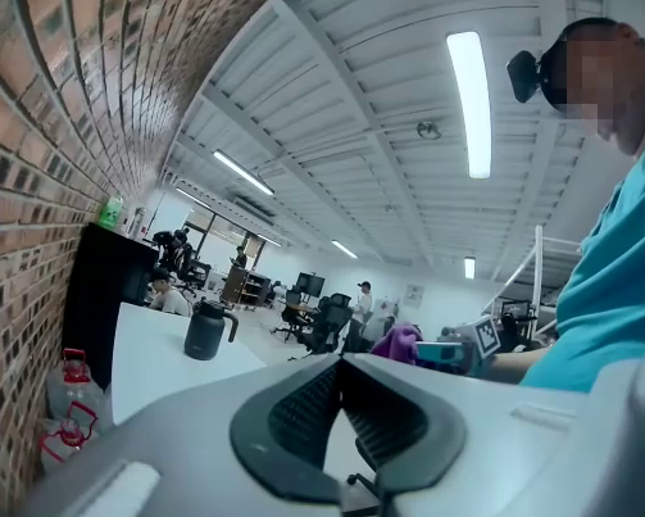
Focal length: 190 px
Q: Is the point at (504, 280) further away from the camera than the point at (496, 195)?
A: yes
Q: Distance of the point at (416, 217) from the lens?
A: I'd estimate 2.99 m.
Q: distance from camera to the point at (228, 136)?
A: 2.72 m.
